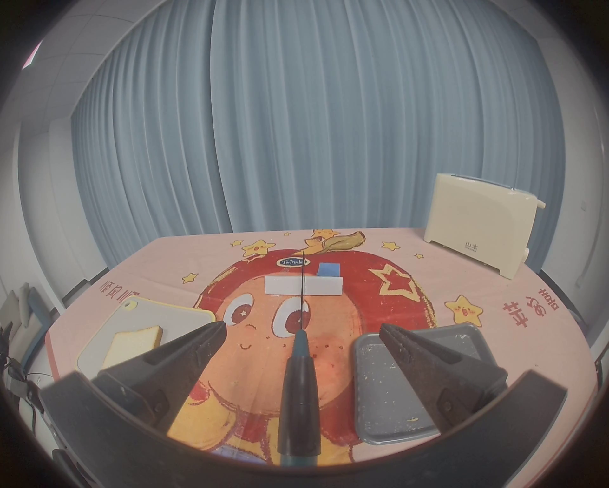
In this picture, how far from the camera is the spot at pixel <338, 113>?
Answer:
67.2 cm
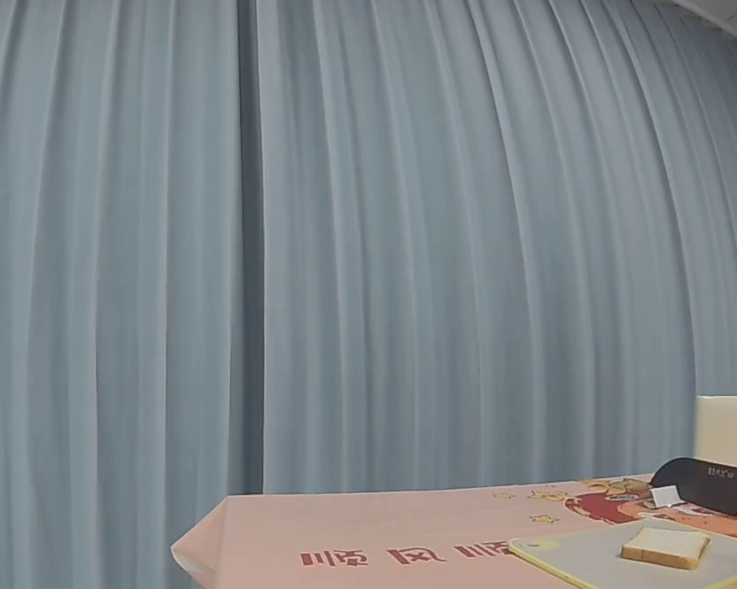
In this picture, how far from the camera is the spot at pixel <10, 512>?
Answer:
91.7 cm
